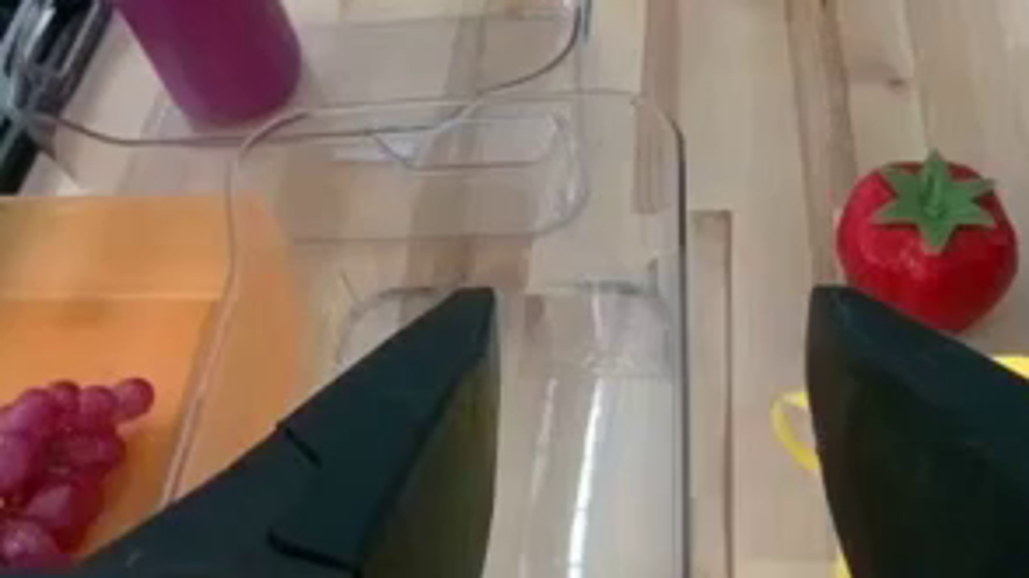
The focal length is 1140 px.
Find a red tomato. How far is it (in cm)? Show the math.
Pixel: (922, 236)
Opposite edges: (853, 196), (1010, 280)
Span in pixels = sqrt((1010 - 853)^2 + (280 - 196)^2) = 178 px
Real span ≈ 6.3 cm
Distance = focal length * real span / span in pixels = 1140 * 6.3 / 178 = 40.3 cm
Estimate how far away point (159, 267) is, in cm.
50.3
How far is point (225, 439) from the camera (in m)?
0.411
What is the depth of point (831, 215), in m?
0.493
